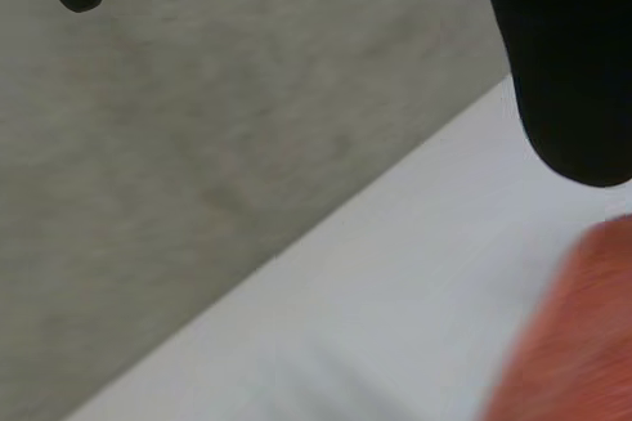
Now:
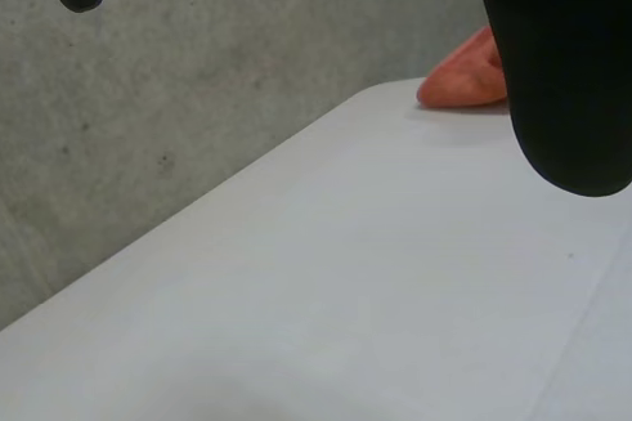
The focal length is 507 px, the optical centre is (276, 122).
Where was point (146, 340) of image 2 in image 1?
[359, 317]
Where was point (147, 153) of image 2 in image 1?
[322, 135]
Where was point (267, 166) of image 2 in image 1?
[446, 139]
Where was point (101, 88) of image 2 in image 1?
[273, 73]
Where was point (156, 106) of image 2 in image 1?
[327, 86]
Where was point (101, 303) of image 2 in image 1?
[300, 282]
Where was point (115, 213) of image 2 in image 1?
[298, 195]
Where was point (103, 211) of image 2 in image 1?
[287, 194]
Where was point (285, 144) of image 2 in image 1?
[461, 116]
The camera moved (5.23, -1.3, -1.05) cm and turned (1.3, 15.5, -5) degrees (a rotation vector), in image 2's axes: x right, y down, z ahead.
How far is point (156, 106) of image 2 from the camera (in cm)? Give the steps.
Same point in image 1: (327, 86)
Lens distortion: small
With the camera's turn undone = (327, 86) rotated by (-1.3, -15.5, 5) degrees = (192, 96)
Shift in x = 192 − 156 = 36 px
Pixels from centre = 192 − 276 = -84 px
Depth = (focal length × move right − pixels from centre × move ahead) / shift = (507 × 5.23 − (-84) × (-1.05)) / 36 = (2651.61 − 88.2) / 36 = 2563.41 / 36 = 71.2 cm
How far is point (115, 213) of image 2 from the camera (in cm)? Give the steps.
Same point in image 1: (298, 195)
Lens distortion: small
With the camera's turn undone = (298, 195) rotated by (-1.3, -15.5, 5) degrees = (152, 205)
Shift in x = 152 − 115 = 37 px
Pixels from centre = 152 − 276 = -124 px
Depth = (focal length × move right − pixels from centre × move ahead) / shift = (507 × 5.23 − (-124) × (-1.05)) / 37 = (2651.61 − 130.2) / 37 = 2521.41 / 37 = 68.1 cm
